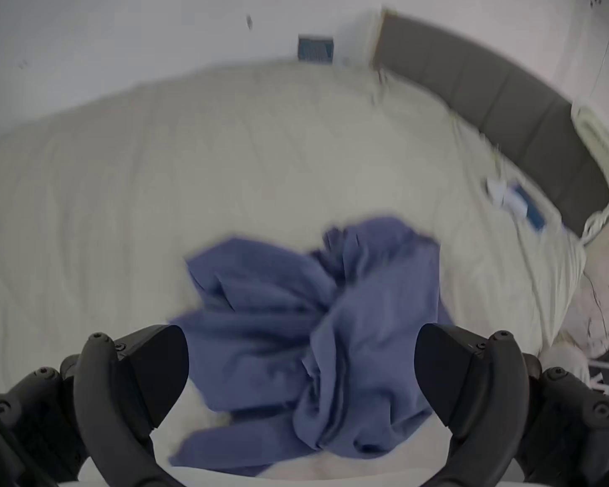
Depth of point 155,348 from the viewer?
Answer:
70 millimeters
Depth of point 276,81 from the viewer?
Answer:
657 millimeters
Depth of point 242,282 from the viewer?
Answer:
264 millimeters
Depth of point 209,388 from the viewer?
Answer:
200 millimeters
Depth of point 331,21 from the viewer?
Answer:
720 millimeters
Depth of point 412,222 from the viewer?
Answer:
370 millimeters
